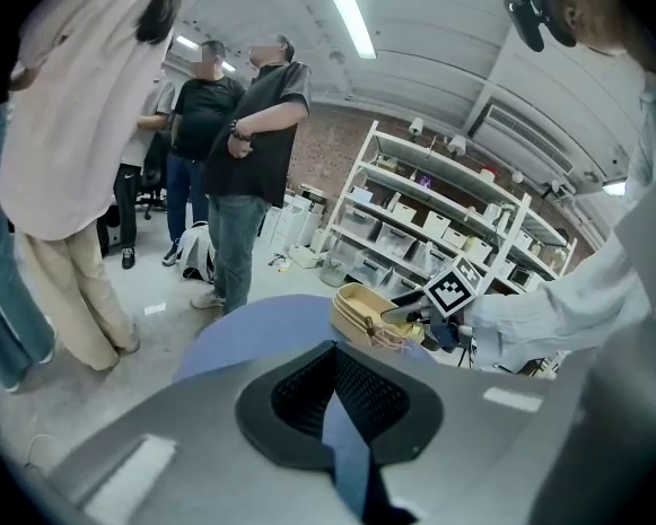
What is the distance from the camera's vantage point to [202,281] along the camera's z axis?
110.7 centimetres

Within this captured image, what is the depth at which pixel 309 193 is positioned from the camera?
2.462 metres

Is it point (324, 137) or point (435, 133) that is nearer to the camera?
point (435, 133)

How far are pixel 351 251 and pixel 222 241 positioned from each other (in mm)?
2078

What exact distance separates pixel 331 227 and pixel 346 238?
1.974 ft

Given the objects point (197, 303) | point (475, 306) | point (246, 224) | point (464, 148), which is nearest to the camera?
point (475, 306)

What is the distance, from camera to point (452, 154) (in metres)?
1.477

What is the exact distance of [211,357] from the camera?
0.181 m

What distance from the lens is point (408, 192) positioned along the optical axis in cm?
201.1

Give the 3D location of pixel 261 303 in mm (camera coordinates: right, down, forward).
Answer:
(-129, 79, 314)

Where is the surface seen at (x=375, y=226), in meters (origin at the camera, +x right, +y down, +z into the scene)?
(0.553, -0.424, 1.926)

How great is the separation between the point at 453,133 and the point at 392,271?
2.099 m

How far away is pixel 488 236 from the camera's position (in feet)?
5.323

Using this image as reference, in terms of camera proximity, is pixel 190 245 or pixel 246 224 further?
pixel 190 245

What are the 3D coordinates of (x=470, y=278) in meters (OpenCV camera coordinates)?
(0.231, 0.026, 0.227)

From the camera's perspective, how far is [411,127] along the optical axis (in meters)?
1.530

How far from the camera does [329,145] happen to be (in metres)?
2.471

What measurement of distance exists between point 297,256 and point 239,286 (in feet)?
4.228

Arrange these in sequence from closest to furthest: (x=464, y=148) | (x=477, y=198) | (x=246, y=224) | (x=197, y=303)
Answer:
1. (x=246, y=224)
2. (x=197, y=303)
3. (x=464, y=148)
4. (x=477, y=198)

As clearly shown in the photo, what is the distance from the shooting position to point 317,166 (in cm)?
259.9

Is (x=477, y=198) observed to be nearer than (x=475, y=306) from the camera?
No

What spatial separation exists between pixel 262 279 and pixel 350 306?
53.12 inches

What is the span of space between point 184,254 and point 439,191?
9.204 ft
